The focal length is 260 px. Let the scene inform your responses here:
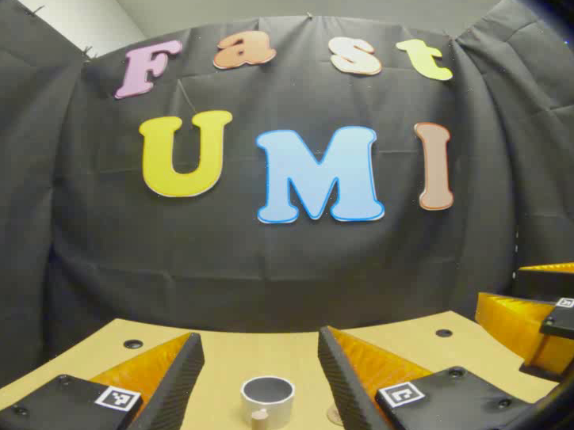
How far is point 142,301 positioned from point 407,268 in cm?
81.1

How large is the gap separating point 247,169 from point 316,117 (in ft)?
0.878

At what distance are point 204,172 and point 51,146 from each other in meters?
0.674

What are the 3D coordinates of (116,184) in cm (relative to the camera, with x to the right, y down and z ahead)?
(-52.3, -11.3, 65.4)

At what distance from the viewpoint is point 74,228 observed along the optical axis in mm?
628

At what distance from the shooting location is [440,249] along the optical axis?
71.0 cm

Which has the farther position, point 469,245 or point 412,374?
point 469,245

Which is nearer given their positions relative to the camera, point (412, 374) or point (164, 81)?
point (412, 374)

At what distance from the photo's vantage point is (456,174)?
71.4 cm

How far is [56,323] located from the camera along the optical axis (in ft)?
1.894

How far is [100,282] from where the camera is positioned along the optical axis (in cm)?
62.3

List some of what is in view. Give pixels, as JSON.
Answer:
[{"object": "cup", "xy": [269, 399]}]

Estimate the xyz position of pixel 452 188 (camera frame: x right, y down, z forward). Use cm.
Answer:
(55.4, -10.0, 71.1)

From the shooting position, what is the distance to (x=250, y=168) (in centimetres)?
69.1

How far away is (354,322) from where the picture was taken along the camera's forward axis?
0.672 metres

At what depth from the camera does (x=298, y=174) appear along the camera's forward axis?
26.71 inches

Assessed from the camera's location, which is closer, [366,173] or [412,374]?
[412,374]

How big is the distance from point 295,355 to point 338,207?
43.2 centimetres
